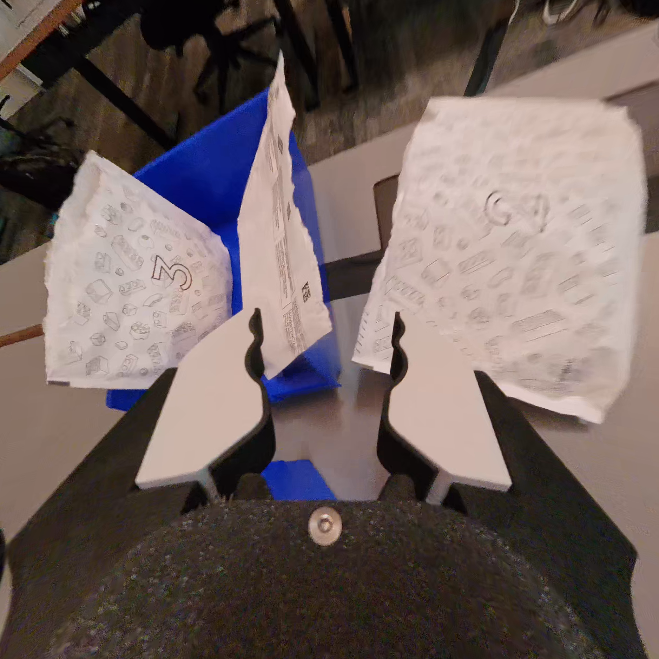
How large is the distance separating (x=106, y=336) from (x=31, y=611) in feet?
0.793

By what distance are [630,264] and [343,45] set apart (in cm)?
176.7

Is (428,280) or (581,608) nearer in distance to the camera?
(581,608)

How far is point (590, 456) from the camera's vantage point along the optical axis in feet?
0.655

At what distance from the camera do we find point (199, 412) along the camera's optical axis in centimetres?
7.4

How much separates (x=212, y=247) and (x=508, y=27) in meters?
1.580

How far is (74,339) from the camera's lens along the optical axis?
0.215 m

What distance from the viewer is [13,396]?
43.0 centimetres

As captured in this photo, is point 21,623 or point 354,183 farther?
point 354,183

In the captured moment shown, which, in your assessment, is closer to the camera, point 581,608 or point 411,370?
point 581,608

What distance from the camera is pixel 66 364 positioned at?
0.682ft

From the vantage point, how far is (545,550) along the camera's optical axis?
0.164 ft

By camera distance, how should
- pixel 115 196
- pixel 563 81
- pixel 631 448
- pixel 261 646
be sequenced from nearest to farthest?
pixel 261 646 → pixel 631 448 → pixel 115 196 → pixel 563 81

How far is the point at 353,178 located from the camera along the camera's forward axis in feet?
1.136

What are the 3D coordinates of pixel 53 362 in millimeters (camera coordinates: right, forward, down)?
(-198, 202, 24)

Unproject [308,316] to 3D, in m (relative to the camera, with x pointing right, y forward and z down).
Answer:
(-0.014, 0.176, -0.008)

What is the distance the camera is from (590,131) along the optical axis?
22.2 cm

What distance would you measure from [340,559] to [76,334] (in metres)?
0.262

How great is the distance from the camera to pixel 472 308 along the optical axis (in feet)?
0.665

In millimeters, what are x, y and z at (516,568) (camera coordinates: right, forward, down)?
(29, 44, 38)

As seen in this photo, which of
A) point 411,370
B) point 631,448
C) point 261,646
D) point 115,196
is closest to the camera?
point 261,646

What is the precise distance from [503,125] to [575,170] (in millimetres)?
71

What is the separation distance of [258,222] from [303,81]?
1.750m
